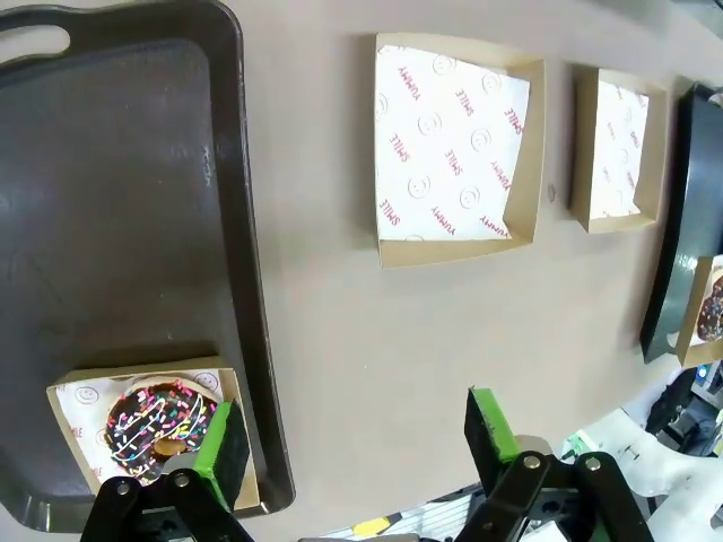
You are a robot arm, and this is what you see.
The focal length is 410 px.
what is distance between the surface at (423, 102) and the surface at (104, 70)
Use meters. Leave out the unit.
0.204
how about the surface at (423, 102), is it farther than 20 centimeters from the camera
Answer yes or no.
yes
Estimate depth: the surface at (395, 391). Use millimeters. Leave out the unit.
341
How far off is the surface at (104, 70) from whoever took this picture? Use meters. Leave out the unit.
0.181
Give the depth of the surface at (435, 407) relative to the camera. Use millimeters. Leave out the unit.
367
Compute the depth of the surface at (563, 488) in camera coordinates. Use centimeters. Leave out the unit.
8.9
